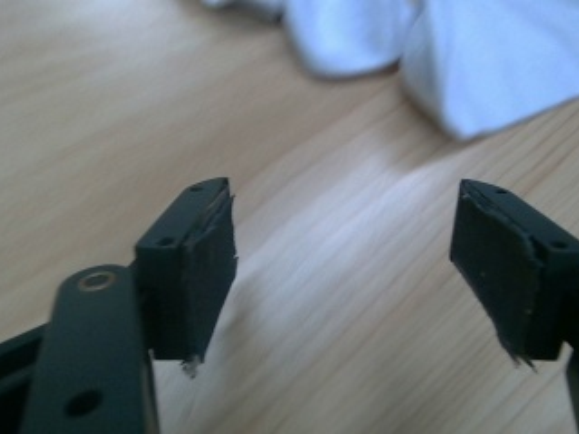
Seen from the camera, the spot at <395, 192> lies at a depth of 5.9in.
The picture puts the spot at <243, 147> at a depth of 6.2in.
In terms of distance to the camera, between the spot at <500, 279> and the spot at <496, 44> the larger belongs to the spot at <496, 44>.
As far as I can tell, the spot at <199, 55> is 7.0in from the camera.
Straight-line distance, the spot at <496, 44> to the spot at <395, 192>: 4.1in.
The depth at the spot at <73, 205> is 5.7in.
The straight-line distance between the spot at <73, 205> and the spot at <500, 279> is 5.5in.
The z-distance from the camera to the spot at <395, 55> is 6.9in.
